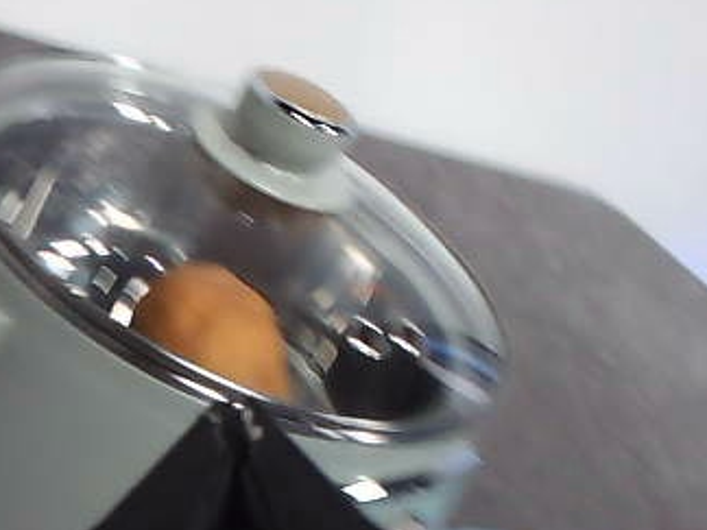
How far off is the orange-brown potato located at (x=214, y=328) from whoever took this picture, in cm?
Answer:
Maybe 37.2 centimeters.
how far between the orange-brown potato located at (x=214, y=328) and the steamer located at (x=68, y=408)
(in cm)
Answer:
approx 9.2 centimeters
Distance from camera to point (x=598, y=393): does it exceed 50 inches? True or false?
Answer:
False
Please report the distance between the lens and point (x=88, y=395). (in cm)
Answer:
Approximately 28.5 centimeters.
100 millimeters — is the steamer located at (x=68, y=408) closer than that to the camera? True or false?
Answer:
False
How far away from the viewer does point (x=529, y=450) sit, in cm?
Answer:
Roughly 64.9 centimeters.
